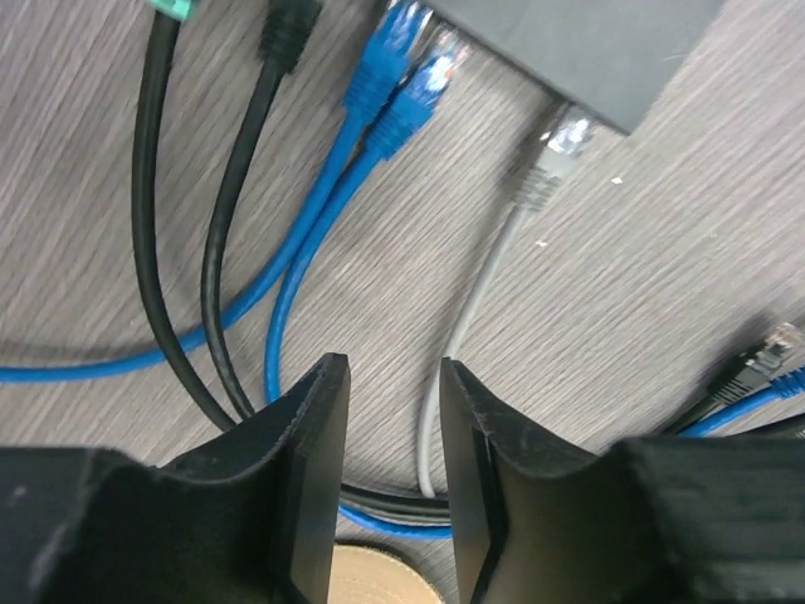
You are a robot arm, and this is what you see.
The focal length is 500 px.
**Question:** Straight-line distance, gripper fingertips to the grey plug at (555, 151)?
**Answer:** 3 in

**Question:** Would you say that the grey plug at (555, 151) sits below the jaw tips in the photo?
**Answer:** no

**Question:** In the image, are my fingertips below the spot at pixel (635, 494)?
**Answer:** no

